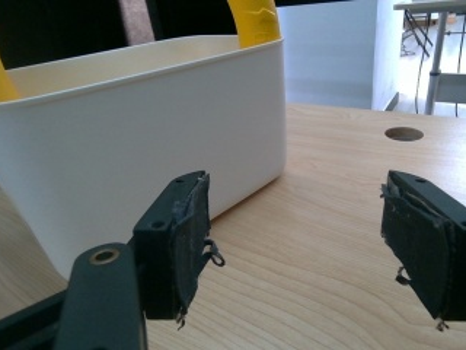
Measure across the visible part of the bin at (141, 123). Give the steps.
True span ≈ 23.1 cm
Opposite edges: (3, 187), (283, 75)
Apparent span = √((283 − 3)² + (187 − 75)²) = 302 px
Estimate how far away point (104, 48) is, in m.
1.338
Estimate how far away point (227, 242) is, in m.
0.281
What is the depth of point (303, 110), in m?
0.567
